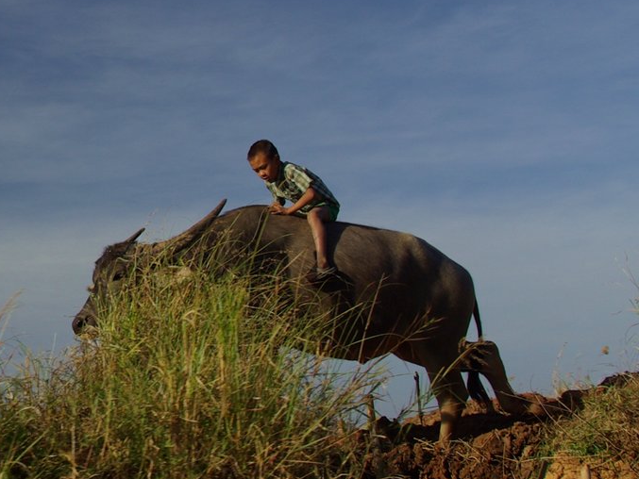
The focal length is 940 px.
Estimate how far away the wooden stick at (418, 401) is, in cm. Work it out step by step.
Opposite edges: (415, 371), (421, 425)
True size ≈ 31.5 cm
Apparent size = √((421 - 415)² + (425 - 371)²) = 54 px
Depth = focal length × true size / apparent size = 940 × 31.5 / 54 = 548.3 cm
